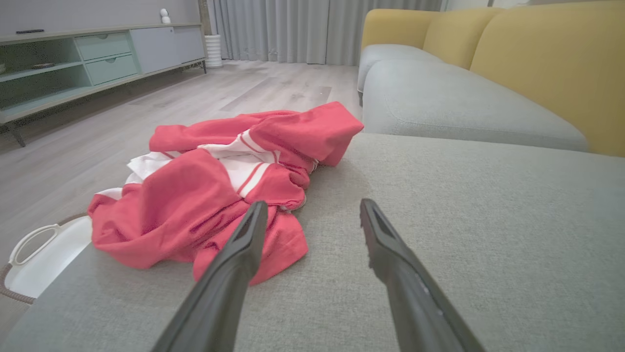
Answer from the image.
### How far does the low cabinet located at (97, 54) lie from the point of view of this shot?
1.526 m

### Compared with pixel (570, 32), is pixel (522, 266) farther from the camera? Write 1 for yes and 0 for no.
0

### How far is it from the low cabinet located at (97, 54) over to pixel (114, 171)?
1.113 m

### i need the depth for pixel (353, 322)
0.174 m

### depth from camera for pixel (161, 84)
2.300 m

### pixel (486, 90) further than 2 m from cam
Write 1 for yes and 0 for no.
0

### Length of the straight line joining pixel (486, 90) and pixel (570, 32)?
0.329 m

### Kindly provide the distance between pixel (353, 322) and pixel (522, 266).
0.162 m

